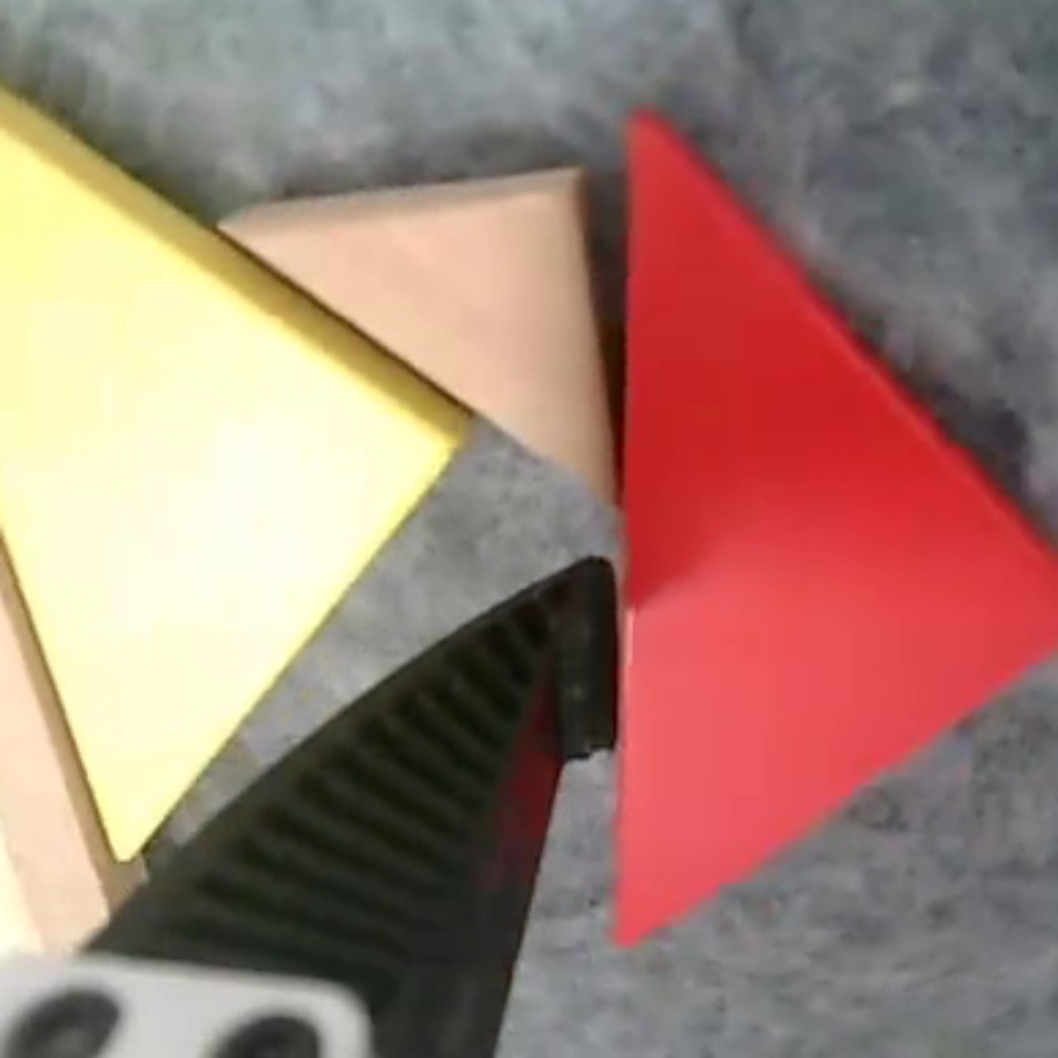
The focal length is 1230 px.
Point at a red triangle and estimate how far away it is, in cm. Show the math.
Pixel: (789, 565)
Opposite edges: (625, 528), (1039, 532)
Apparent size = √((1039 − 625)² + (532 − 528)²) = 414 px
Actual size ≈ 4.4 cm
Depth = focal length × actual size / apparent size = 1230 × 4.4 / 414 = 13.1 cm
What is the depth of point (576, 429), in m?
0.13
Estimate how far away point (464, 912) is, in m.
0.08
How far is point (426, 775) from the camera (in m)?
0.10
